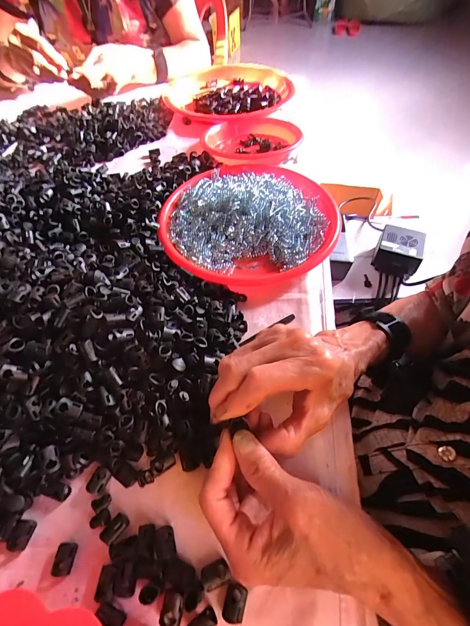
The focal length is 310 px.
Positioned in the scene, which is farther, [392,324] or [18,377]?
[392,324]

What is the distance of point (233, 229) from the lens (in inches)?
15.16

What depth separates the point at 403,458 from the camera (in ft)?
1.024

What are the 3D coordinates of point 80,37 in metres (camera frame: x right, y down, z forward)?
(-0.363, -0.650, 0.731)

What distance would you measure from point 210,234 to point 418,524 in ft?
1.214

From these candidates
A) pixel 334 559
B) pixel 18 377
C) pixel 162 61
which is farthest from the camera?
pixel 162 61

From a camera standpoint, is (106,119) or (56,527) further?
(106,119)

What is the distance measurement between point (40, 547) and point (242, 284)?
11.02 inches

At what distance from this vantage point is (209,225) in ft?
1.284

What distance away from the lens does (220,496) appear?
20.1 cm

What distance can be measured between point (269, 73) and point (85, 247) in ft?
1.907

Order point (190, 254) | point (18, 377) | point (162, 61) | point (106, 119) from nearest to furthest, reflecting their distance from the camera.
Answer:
1. point (18, 377)
2. point (190, 254)
3. point (106, 119)
4. point (162, 61)

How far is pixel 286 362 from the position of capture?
0.681 ft

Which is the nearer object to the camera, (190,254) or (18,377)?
(18,377)

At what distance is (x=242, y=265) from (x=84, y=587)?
1.053ft

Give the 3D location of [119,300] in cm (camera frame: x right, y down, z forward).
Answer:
(-10.5, -1.2, 28.5)

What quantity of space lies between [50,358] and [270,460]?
19.9 centimetres

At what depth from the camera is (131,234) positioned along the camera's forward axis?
37.5 centimetres

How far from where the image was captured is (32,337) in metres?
0.271

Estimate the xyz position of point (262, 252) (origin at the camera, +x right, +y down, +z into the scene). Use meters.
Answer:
(0.034, -0.076, 0.389)

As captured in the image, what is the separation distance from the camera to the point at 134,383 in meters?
0.270

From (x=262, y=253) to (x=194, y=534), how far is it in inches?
11.57

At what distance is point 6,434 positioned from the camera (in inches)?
9.63
